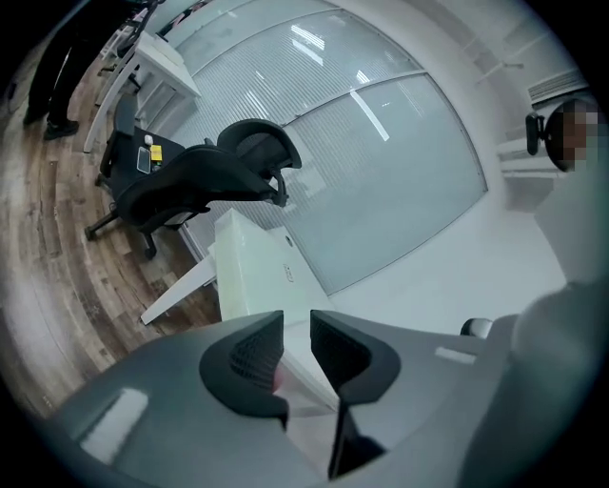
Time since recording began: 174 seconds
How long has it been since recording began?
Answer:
174 seconds
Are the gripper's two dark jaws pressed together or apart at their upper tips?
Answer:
Slightly apart
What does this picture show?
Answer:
It shows a wide-angle view from a gripper in an office, with a black swivel chair, white furniture and glass panels ahead of it.
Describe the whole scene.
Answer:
This is a fisheye view of an office-like room with a wood-look floor, pale walls and large glass panels with blinds. A black office chair with some small items on its seat stands near a white table or cabinet, and a person in dark trousers is partly visible at the upper left. The dark jaws of a gripper fill the lower middle of the view.
Let me know the depth of the point @ <249, 276>. Reply in plain English.
Answer:
216 millimeters, roughly.
Which one's further back, pixel <235, 232> or pixel <342, 152>? Reply in plain English.
Answer:
My answer is pixel <342, 152>.
